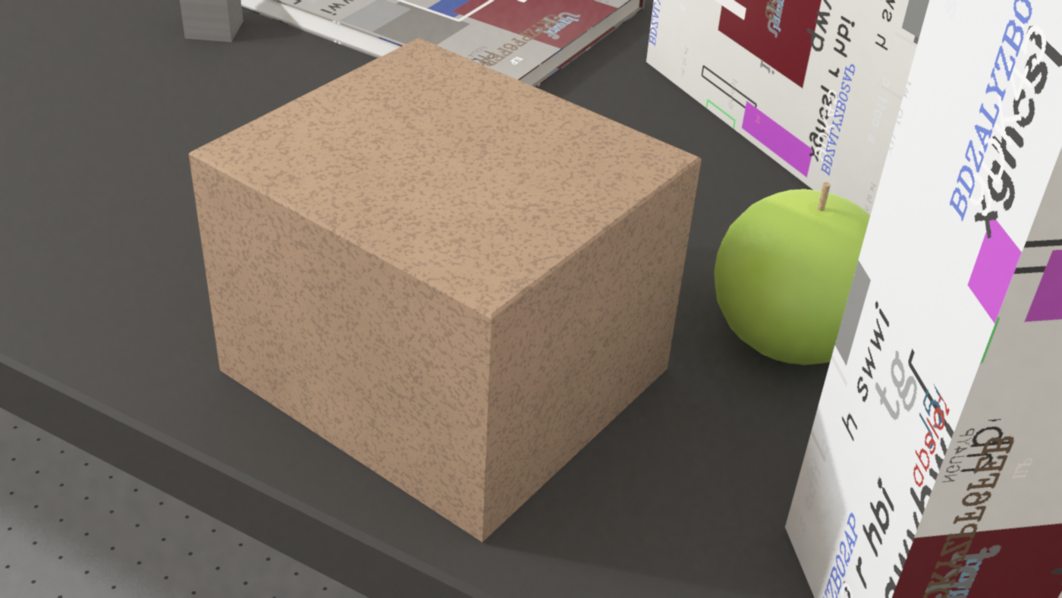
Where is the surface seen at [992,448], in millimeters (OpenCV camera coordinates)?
(105, 34, 277)

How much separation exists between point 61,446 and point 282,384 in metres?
0.981

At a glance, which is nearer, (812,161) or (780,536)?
(780,536)

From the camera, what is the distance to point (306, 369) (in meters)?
0.386

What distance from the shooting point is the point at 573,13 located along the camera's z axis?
0.628 m

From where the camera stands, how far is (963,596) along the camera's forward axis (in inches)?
12.33

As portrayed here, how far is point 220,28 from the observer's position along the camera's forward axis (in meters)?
0.606

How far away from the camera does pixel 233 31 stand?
0.612m

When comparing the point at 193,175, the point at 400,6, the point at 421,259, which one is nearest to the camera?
the point at 421,259

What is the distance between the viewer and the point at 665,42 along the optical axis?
59.6 centimetres

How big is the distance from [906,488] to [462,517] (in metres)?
0.135

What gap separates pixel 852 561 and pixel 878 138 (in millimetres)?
213

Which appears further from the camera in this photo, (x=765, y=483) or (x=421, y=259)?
(x=765, y=483)

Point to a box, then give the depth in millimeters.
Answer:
[444,272], 328 millimeters

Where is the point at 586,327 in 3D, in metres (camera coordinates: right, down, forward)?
(0.017, 0.008, 0.365)

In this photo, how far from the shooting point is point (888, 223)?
297mm

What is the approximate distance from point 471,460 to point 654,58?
0.315 meters

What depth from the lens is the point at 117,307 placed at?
0.447m
